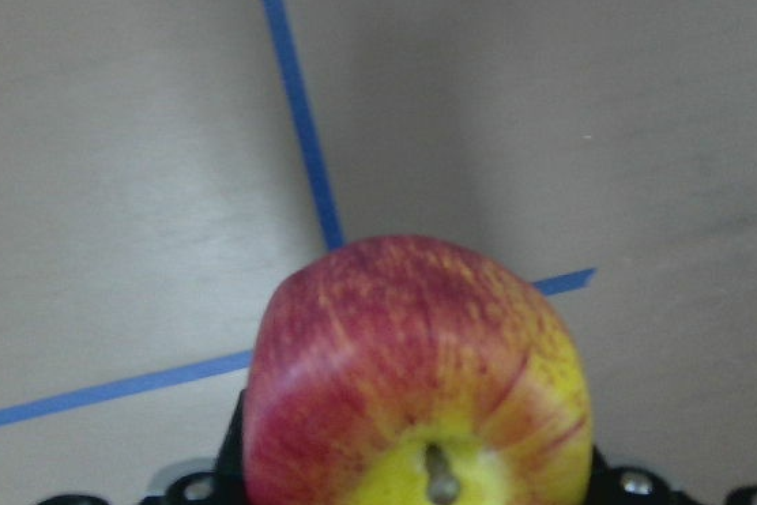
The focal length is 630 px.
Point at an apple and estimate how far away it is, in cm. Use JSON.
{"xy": [415, 376], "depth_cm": 11.0}
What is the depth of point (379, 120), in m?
0.315
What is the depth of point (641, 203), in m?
0.329
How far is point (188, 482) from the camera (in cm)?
11.3
